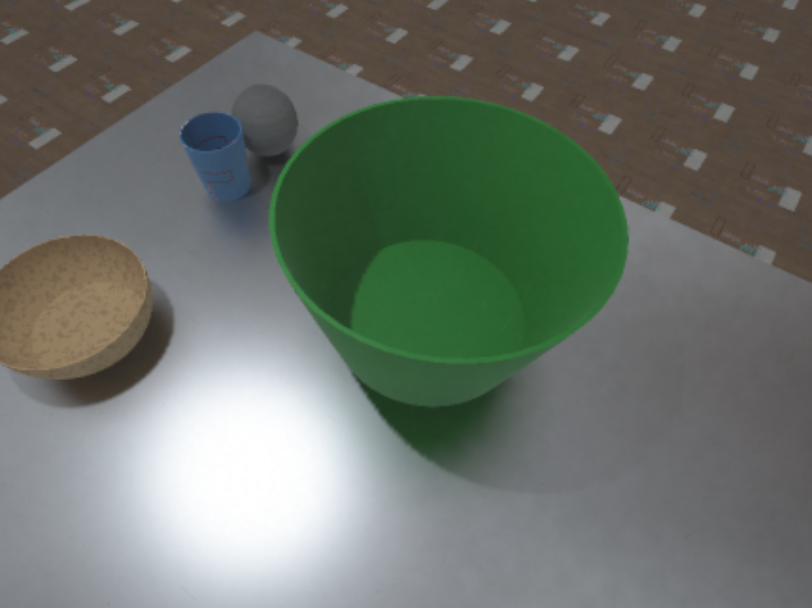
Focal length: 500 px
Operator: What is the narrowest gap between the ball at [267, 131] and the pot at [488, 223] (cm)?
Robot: Roughly 14.1 centimeters.
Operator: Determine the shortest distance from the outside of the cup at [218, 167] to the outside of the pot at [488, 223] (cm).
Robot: Roughly 12.6 centimeters.
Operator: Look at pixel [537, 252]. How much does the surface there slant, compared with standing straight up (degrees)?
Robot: Roughly 13°.
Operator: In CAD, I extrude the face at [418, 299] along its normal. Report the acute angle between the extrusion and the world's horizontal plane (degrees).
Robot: Roughly 90°.
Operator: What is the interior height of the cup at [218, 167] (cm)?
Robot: Roughly 5.8 centimeters.
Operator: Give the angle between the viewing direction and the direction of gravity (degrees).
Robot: Roughly 35°.
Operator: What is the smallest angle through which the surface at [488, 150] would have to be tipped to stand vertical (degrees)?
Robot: Roughly 13°.
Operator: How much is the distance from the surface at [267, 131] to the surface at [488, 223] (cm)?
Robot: Roughly 23.5 centimeters.
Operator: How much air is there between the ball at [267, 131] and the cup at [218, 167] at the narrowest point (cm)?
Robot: Roughly 0.8 centimeters.
